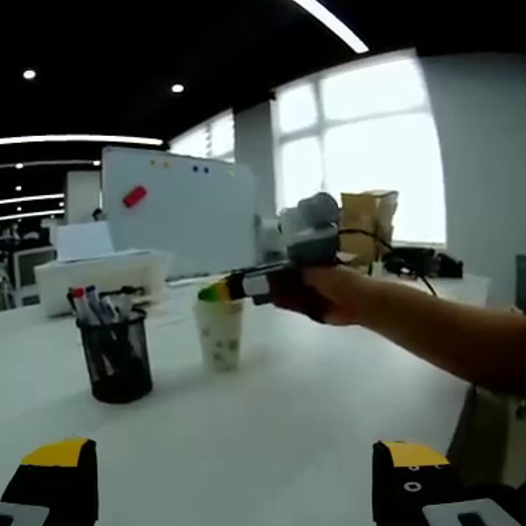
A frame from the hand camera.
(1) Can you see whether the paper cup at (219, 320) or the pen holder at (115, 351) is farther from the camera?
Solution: paper cup
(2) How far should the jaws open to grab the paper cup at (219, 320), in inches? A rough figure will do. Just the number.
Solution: 2
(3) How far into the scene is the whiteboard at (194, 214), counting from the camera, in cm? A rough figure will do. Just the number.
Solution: 140
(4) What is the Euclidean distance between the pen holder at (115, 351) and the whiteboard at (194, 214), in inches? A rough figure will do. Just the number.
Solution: 47
